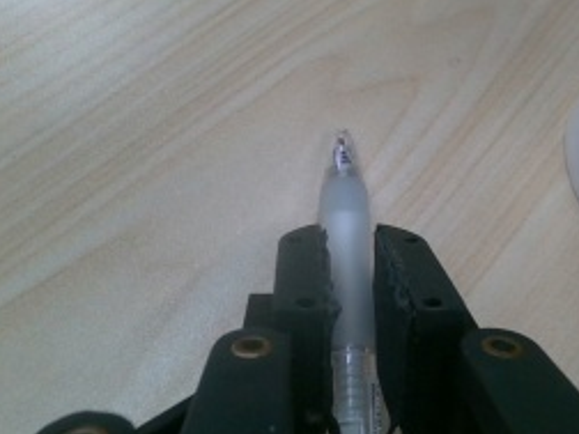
Q: Distance of the spot at (x=249, y=432) from the lens?
A: Somewhere near 55 mm.
Q: Depth to the spot at (x=446, y=285), please.
A: Roughly 77 mm.
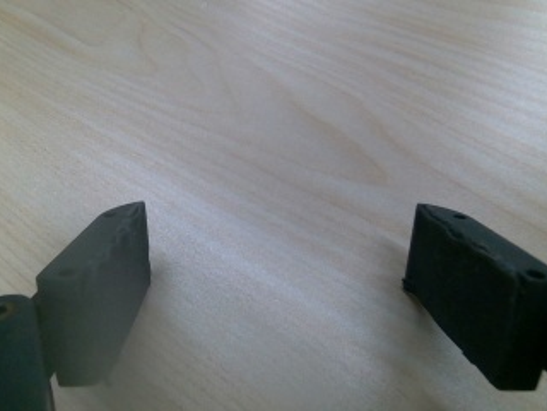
Q: Distance of the spot at (x=9, y=199) from the lens?
A: Somewhere near 112 mm.
Q: Depth to the spot at (x=380, y=363), please.
A: Roughly 96 mm.
